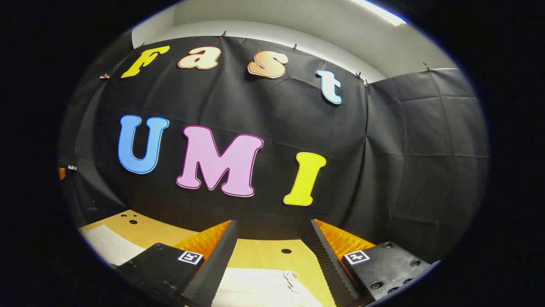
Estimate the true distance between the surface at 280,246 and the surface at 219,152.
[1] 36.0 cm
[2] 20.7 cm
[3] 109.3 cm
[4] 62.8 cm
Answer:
4
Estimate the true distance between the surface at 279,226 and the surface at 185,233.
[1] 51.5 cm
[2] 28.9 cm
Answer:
1
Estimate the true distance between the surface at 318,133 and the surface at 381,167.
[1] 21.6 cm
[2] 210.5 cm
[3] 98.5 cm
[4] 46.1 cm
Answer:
4
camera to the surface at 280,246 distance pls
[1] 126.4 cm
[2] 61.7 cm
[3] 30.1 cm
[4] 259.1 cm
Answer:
2
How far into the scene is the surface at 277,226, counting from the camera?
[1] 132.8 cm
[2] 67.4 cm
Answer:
2
